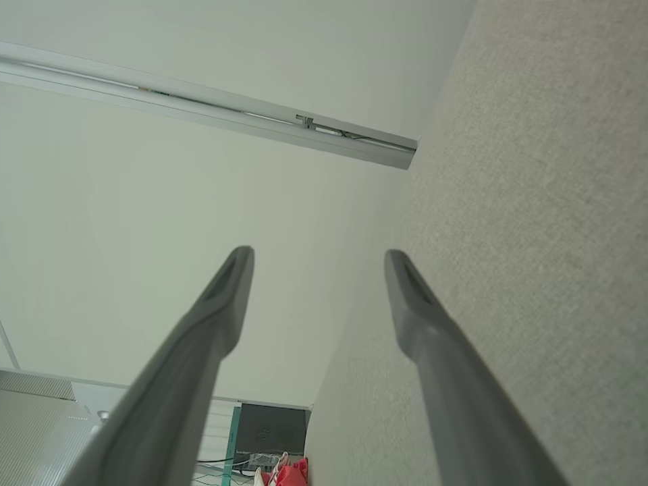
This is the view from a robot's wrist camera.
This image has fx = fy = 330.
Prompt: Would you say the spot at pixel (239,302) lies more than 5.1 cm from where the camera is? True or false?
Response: true

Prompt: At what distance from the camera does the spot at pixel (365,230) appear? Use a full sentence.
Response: Along the camera's viewing axis, the spot at pixel (365,230) is 79.7 cm out.

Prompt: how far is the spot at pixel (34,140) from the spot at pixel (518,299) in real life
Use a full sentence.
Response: Measured in 3D, the distance from the spot at pixel (518,299) to the spot at pixel (34,140) is 87.2 cm.

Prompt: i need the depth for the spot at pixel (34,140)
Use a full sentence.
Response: Seen from the camera, the spot at pixel (34,140) lies at a depth of 64.6 cm.

